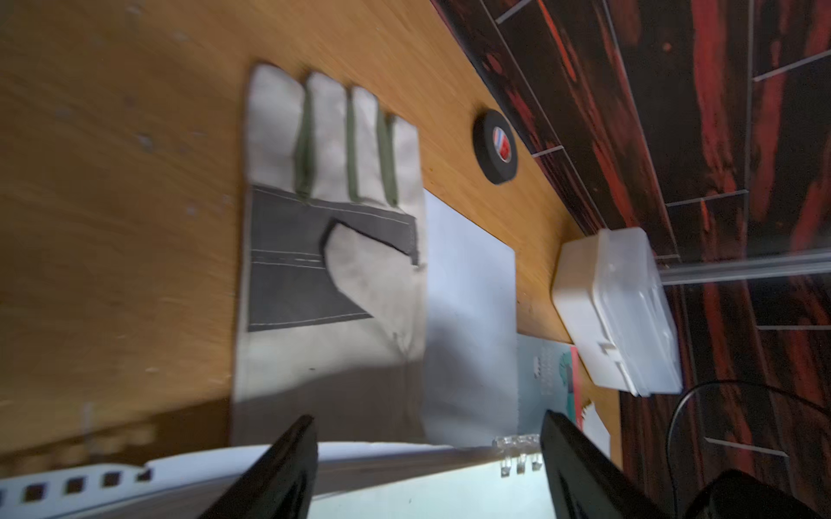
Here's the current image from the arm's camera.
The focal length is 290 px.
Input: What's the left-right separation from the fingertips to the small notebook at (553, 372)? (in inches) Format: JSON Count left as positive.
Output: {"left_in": -7.7}
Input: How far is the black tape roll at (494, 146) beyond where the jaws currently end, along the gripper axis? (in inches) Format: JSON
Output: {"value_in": 13.0}
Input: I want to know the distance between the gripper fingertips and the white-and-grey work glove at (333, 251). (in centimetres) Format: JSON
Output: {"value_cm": 13.7}
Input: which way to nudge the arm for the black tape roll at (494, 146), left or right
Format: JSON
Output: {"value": "right"}
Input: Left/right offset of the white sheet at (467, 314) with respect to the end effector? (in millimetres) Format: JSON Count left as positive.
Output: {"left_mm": -47}
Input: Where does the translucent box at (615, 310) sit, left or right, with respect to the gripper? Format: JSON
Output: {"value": "right"}
